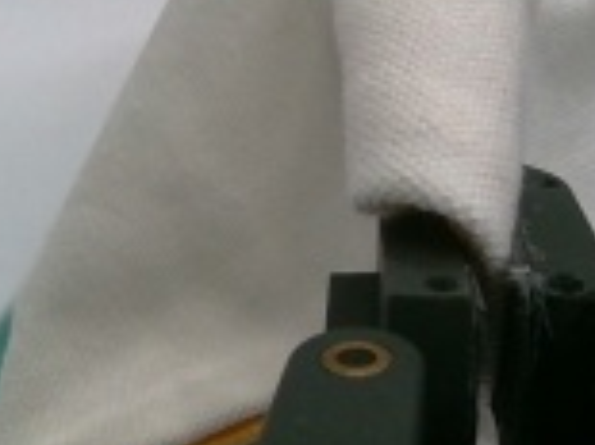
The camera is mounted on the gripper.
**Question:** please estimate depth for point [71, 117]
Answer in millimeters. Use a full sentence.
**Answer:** In this image, the depth of point [71, 117] is roughly 353 mm.

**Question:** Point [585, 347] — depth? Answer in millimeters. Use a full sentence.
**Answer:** Point [585, 347] is at a depth of 79 mm.

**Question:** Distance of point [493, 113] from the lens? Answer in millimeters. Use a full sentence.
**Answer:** As far as I can tell, point [493, 113] is 96 mm from the camera.

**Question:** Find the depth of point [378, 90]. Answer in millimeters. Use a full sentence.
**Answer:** Relative to the camera, point [378, 90] sits at a depth of 98 mm.

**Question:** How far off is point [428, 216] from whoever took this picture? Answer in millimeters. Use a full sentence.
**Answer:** Seen from the camera, point [428, 216] lies at a depth of 97 mm.

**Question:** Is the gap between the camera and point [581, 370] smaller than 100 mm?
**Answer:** yes

